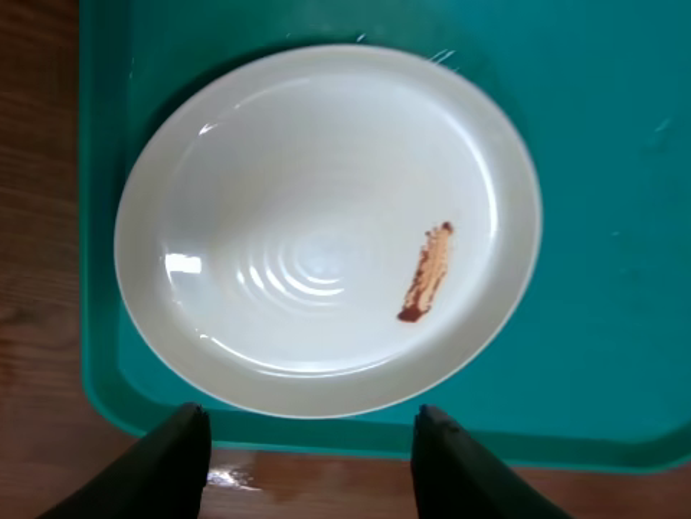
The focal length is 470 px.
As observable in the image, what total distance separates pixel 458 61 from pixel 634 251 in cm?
14.5

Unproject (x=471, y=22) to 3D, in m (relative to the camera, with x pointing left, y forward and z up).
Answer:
(-0.049, 0.186, 0.093)

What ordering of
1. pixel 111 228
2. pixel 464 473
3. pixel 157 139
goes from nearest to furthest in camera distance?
pixel 464 473 < pixel 157 139 < pixel 111 228

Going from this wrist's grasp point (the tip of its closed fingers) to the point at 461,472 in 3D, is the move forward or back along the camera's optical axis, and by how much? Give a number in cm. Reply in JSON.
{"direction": "back", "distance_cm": 2.6}

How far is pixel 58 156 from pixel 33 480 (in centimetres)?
21.6

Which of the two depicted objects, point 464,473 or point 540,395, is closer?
point 464,473

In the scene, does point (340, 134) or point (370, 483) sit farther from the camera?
point (370, 483)

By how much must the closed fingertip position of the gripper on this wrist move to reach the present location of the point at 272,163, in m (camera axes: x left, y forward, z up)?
(0.023, 0.101, 0.074)

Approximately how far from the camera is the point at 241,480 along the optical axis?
1.010ft

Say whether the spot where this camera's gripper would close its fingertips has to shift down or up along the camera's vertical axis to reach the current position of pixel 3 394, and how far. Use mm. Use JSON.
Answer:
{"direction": "down", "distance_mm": 39}

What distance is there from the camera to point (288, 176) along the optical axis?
0.659 feet

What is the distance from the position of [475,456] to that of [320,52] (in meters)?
0.149

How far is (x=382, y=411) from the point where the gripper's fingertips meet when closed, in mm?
205

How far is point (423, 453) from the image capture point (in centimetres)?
8.9

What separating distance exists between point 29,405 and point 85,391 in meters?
0.052

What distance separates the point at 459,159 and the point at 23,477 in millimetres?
314

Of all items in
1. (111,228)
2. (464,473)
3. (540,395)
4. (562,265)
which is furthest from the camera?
(540,395)

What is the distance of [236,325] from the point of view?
231 mm

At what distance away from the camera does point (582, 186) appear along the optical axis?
0.231 m

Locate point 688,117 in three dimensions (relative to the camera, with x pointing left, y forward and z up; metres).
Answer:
(-0.155, 0.222, 0.064)

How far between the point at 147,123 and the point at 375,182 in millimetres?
98

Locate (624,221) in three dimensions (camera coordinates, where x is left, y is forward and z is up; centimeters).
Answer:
(-14.0, 24.5, 1.9)

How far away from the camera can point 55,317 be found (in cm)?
22.1

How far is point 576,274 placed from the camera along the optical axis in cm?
25.8

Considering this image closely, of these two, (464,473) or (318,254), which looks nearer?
(464,473)

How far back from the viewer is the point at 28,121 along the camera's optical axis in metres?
0.176

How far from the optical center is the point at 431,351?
252 mm
